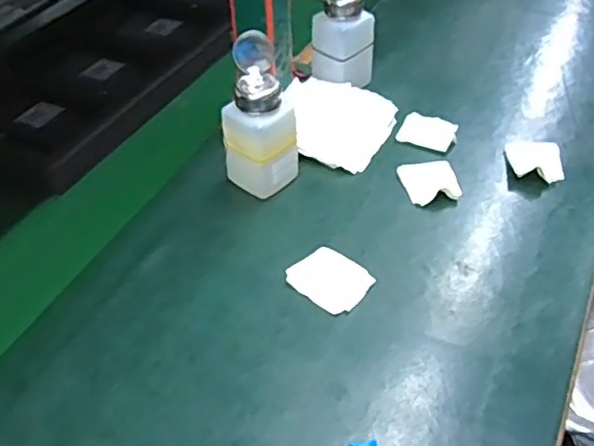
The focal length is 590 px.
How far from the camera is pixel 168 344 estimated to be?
435 millimetres

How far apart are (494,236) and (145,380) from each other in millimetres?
320

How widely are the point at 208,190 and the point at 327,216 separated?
11.6cm

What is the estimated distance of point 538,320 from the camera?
0.453 m

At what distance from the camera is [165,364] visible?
0.423 meters

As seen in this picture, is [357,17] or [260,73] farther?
[357,17]

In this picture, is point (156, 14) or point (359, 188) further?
point (156, 14)

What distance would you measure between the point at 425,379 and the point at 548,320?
0.117 m

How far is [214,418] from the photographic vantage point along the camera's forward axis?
39.2 cm

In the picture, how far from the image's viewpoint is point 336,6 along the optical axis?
635 millimetres

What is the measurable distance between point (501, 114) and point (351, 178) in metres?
0.199

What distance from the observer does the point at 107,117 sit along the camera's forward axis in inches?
25.29

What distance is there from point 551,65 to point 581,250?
31.5cm

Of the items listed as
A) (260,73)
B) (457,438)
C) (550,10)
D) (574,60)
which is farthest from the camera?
(550,10)

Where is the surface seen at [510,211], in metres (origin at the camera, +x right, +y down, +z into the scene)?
(0.196, -0.007, 0.551)

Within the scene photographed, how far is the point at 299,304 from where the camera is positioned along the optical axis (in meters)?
0.463

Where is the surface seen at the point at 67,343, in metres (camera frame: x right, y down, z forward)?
(-0.174, 0.093, 0.436)

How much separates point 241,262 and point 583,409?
383 mm

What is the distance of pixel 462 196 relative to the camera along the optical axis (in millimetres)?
558

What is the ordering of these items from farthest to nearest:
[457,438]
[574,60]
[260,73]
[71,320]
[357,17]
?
[574,60] > [357,17] > [260,73] > [71,320] > [457,438]

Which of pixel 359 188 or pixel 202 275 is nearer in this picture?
pixel 202 275

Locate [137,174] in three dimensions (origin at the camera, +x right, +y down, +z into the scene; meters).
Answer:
(-0.159, -0.045, 0.596)

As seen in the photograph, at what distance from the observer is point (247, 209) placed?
551 mm
